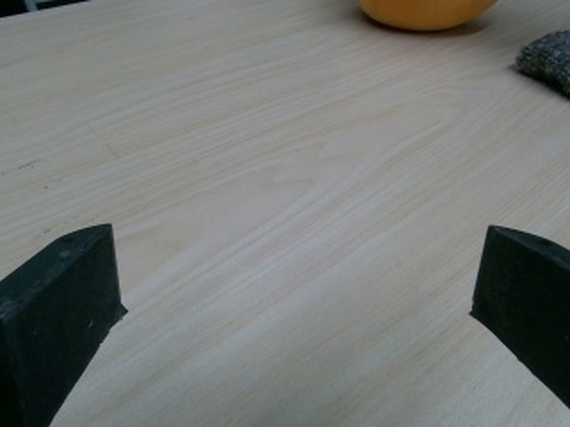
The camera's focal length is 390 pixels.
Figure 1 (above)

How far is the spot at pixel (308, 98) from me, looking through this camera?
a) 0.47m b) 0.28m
b
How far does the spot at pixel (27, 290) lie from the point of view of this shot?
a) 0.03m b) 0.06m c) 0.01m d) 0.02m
b
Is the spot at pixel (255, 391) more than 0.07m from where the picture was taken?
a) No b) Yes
b
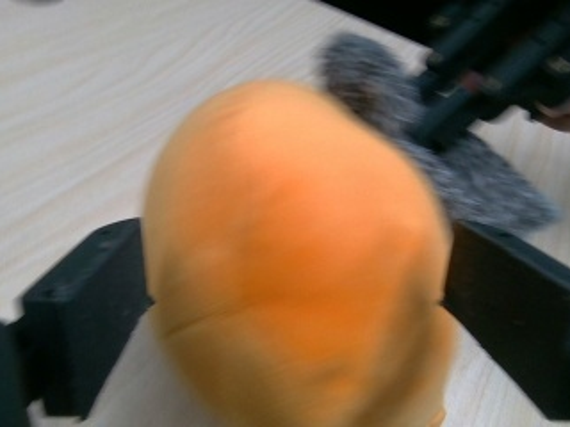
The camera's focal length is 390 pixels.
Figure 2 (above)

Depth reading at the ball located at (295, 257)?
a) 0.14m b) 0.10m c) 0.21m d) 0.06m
b
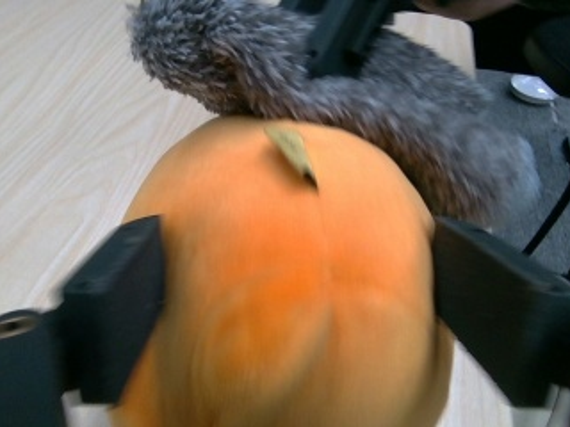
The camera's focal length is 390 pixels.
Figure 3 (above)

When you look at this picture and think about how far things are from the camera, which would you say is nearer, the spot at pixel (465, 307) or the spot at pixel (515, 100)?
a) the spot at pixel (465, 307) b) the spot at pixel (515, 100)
a
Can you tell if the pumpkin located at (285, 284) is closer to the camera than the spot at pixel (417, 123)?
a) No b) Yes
b
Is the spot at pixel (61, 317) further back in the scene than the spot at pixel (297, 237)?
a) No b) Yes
a
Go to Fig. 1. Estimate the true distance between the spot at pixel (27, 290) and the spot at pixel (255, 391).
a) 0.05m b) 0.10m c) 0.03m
b
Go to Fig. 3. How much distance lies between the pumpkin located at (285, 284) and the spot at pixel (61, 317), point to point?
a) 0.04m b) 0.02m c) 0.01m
a
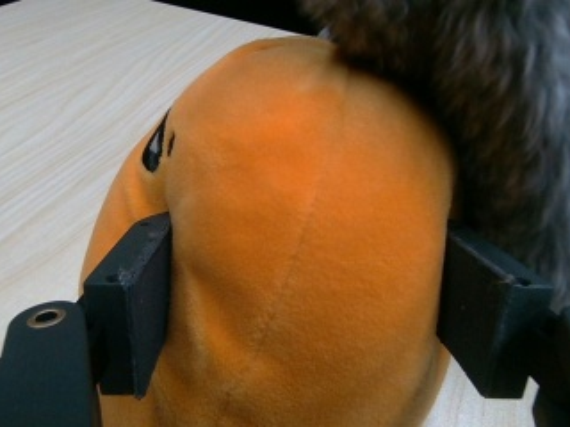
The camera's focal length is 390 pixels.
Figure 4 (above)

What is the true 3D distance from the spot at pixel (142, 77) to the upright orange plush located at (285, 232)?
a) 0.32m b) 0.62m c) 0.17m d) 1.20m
a
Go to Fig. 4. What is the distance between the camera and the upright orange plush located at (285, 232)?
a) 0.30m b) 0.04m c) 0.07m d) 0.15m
c
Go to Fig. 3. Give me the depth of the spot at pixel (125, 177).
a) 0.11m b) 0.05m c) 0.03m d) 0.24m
d
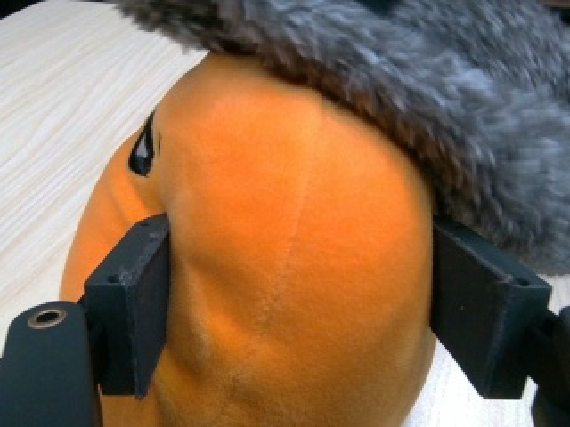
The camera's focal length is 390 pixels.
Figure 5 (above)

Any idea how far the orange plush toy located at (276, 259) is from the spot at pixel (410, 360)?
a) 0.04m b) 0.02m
a
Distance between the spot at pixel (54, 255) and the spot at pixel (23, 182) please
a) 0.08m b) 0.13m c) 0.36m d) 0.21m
a
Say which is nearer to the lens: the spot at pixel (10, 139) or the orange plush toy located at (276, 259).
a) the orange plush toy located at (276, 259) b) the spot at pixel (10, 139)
a
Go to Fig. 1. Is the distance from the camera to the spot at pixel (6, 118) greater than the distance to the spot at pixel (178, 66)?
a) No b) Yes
a
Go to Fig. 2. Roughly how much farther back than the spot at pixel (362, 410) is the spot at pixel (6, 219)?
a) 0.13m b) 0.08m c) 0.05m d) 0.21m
b
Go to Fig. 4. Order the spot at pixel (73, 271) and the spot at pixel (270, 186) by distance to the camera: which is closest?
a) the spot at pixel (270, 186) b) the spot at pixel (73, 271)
a
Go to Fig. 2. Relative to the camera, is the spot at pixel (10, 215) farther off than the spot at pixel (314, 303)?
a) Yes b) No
a
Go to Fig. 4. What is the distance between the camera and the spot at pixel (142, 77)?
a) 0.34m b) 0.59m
a
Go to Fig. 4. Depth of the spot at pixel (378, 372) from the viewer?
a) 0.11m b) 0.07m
b
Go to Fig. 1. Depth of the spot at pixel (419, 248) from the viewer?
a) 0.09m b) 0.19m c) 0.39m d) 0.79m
b
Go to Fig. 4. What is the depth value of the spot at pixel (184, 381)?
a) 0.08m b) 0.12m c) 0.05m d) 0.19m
a
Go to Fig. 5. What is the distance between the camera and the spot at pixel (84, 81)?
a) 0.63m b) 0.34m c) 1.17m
b
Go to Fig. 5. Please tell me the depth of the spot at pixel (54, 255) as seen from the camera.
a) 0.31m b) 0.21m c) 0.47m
b
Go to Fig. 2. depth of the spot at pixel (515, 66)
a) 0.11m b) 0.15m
b
